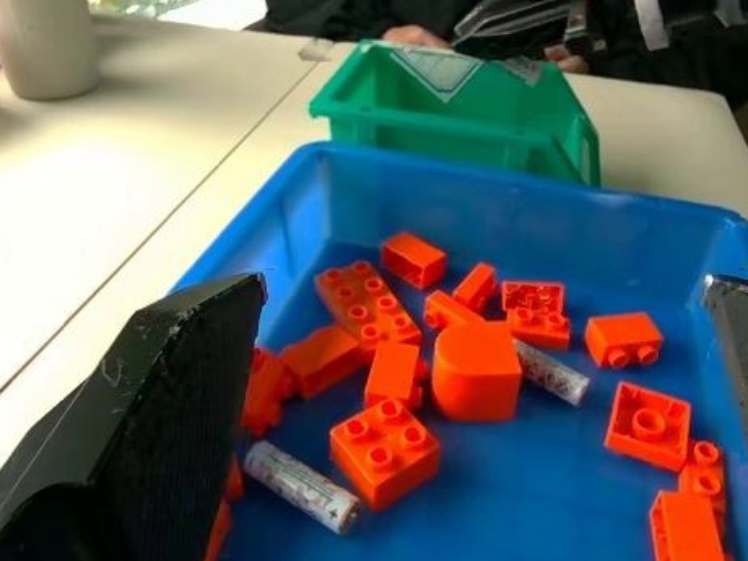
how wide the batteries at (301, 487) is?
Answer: 0.5 inches.
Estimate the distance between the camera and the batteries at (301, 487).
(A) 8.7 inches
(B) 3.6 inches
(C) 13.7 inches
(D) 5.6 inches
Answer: (A)
